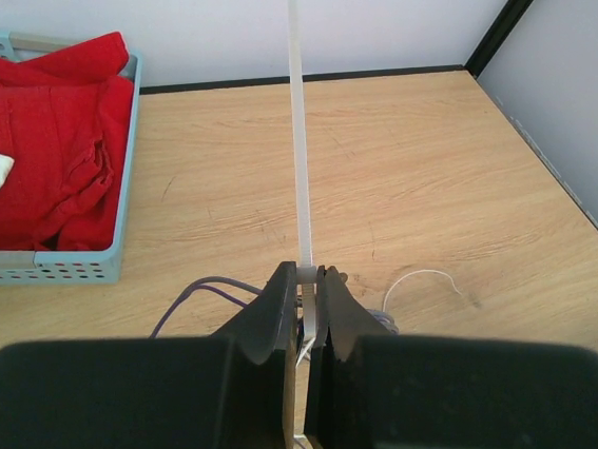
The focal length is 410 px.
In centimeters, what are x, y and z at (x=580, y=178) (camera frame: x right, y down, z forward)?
(51.9, -8.5, 74.3)

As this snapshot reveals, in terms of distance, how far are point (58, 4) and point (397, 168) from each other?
48.5 cm

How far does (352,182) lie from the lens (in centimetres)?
59.3

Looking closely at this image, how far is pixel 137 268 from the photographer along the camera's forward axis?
451 mm

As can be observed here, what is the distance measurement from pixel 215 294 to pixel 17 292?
193mm

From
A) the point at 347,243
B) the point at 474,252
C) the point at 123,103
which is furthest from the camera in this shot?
the point at 474,252

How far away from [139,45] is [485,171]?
1.838 ft

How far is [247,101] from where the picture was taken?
631 mm

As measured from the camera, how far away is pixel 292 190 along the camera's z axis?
55.9 centimetres

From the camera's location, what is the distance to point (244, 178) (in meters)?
0.552

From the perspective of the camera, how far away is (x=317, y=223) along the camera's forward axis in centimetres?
53.9

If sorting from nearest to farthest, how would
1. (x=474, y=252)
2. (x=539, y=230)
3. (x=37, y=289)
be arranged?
(x=37, y=289) → (x=474, y=252) → (x=539, y=230)

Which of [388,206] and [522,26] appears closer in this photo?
[388,206]

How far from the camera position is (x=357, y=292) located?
49.8 cm

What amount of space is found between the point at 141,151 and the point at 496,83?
72.9cm

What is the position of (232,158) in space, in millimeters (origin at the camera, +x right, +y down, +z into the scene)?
(-90, -90, 564)

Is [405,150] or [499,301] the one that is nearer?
[499,301]

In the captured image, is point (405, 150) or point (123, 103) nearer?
point (123, 103)

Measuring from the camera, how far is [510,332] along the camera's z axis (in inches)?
20.41

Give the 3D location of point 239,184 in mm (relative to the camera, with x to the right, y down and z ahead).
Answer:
(-77, -52, 543)

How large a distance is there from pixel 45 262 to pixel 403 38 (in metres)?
0.683

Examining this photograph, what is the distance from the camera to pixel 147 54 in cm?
58.1

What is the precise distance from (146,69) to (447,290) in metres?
0.522
